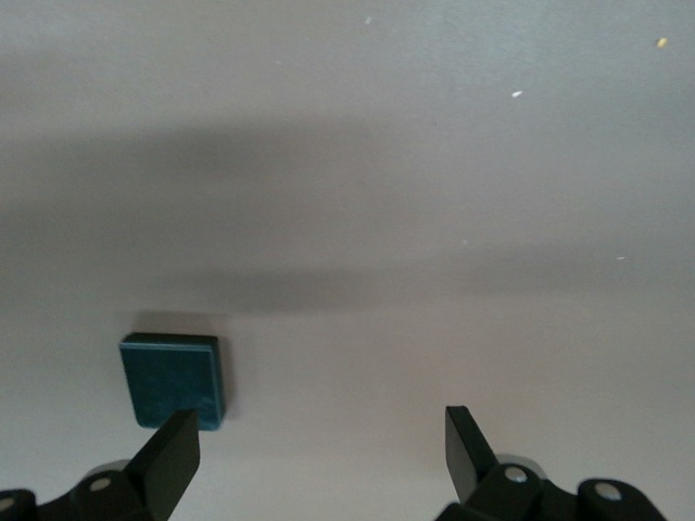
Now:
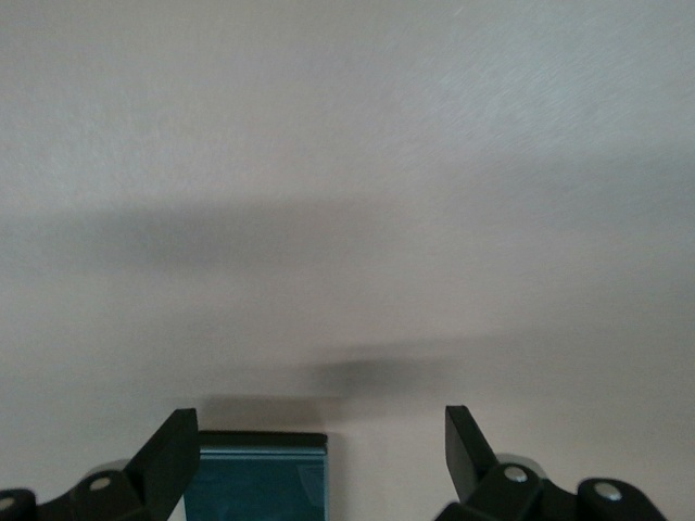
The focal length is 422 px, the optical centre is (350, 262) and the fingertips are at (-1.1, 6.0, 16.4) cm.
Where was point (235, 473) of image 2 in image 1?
[154, 358]
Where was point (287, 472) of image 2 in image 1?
[188, 358]
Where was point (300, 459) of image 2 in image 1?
[196, 350]
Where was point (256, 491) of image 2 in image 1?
[167, 369]
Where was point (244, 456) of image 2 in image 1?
[160, 348]
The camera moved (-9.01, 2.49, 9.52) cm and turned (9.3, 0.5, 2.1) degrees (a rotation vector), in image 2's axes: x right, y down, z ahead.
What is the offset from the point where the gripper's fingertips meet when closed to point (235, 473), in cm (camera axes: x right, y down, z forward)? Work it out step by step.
Match in image 1: (154, 358)
Lens distortion: small
Corrected for the turn = (154, 358) rotated by (-9.3, -0.5, -2.1) degrees = (144, 442)
Parallax in x = 144 - 235 = -91 px
Pixels from centre = 144 - 350 = -206 px
Depth = (focal length * move right - pixels from centre * move ahead) / parallax = (422 * (-9.01) - (-206) * 9.52) / (-91) = (-3802.22 - (-1961.12)) / (-91) = -1841.1 / (-91) = 20.2 cm
Right of the camera = (x - centre x) * depth / focal length = (235 - 350) * 20.2 / 422 = -5.5 cm
Down from the camera = (y - centre y) * depth / focal length = (473 - 262) * 20.2 / 422 = 10.1 cm
From the fingertips = (right, down, depth) - fingertips = (-5.5, 10.1, 20.2) - (-1.1, 6.0, 16.4) = (-4.4, 4.1, 3.8) cm
Is that point where the fingertips would close? no
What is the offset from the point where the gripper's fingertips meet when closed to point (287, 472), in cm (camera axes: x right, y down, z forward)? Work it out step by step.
Match in image 1: (188, 358)
Lens distortion: small
Corrected for the turn = (188, 358) rotated by (-9.3, -0.5, -2.1) degrees = (180, 440)
Parallax in x = 180 - 287 = -107 px
Pixels from centre = 180 - 350 = -170 px
Depth = (focal length * move right - pixels from centre * move ahead) / parallax = (422 * (-9.01) - (-170) * 9.52) / (-107) = (-3802.22 - (-1618.4)) / (-107) = -2183.82 / (-107) = 20.4 cm
Right of the camera ≈ -3.1 cm
Down from the camera ≈ 10.3 cm
From the fingertips = (right, down, depth) - fingertips = (-3.1, 10.3, 20.4) - (-1.1, 6.0, 16.4) = (-2.0, 4.3, 4.0) cm
Is that point where the fingertips would close? no
